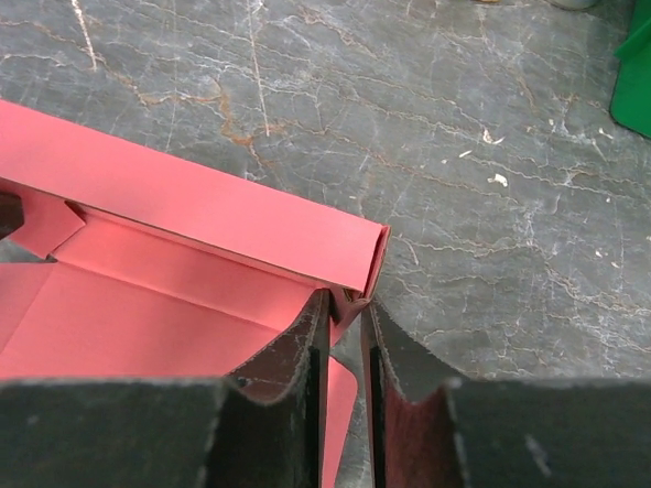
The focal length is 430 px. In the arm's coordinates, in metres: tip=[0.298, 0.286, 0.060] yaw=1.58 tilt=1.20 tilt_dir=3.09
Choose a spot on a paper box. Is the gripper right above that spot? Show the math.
Paper box: pixel (187, 262)
Where the gripper would land: (344, 302)
Gap right in the image ~ -0.062 m
Gap up in the image ~ 0.025 m
Image right, in the arm's axes = (cos(yaw), sin(yaw)) = (cos(1.58), sin(1.58)) = (-0.009, 1.000)
Image up, in the arm's axes = (-sin(yaw), cos(yaw)) = (-1.000, -0.009)
Move = gap right * image right + gap up * image up = -0.062 * (-0.009, 1.000) + 0.025 * (-1.000, -0.009) = (-0.024, -0.062) m
Target = tip + move = (0.298, 0.286) + (-0.024, -0.062) = (0.274, 0.224) m
Distance to move = sqrt((-0.024)**2 + (-0.062)**2) = 0.066 m
Lined up (within 0.02 m)? 0.066 >= 0.02, so no
